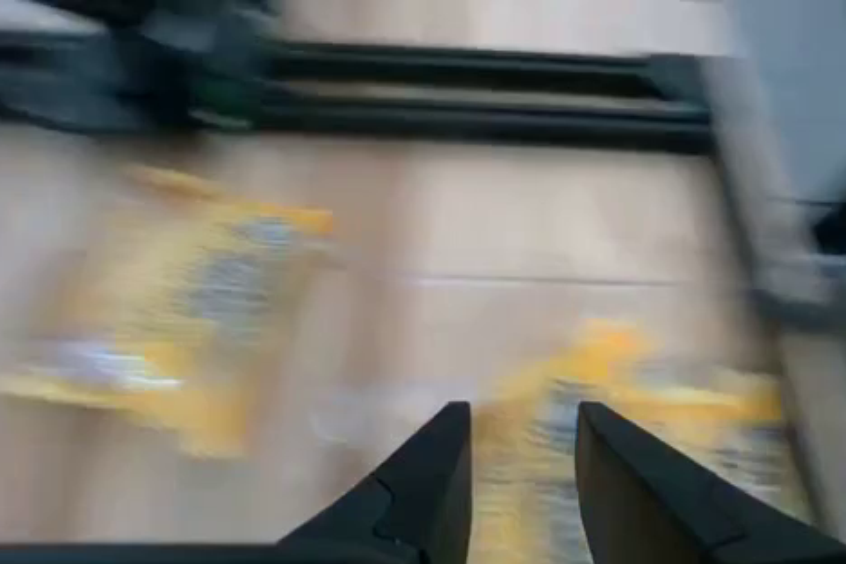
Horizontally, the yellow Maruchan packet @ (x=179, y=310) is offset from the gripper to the left.
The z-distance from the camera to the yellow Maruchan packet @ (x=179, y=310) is 12 inches.
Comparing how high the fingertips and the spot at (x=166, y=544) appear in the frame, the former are higher.
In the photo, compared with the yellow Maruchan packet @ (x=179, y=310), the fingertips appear lower.
